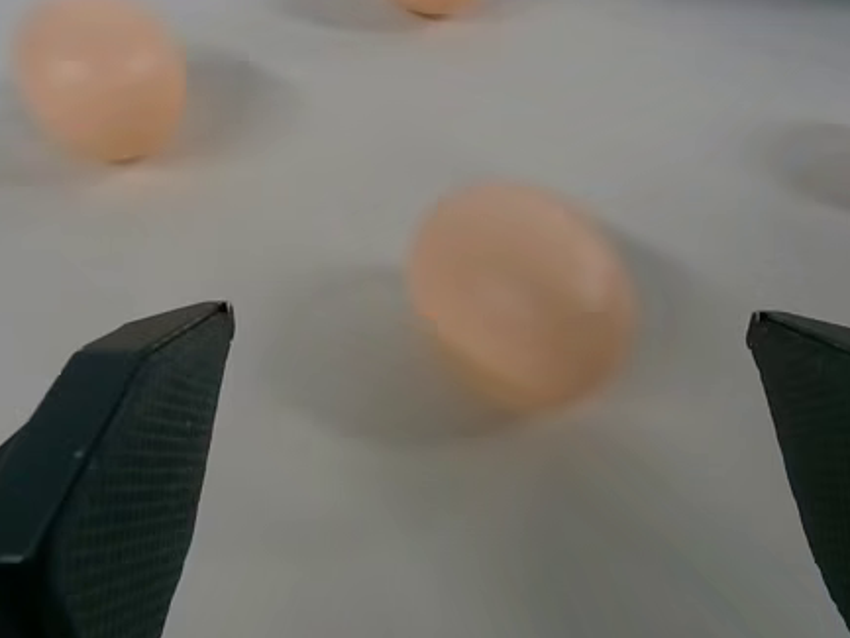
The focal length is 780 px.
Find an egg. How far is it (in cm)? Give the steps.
Position in the image: (519, 285)
Edges: (440, 345), (606, 239)
Apparent size = √((606 - 440)² + (345 - 239)²) = 197 px
Actual size ≈ 3.6 cm
Depth = focal length × actual size / apparent size = 780 × 3.6 / 197 = 14.3 cm
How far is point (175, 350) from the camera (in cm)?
8.2
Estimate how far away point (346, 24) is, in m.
0.24
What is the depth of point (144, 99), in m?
0.18
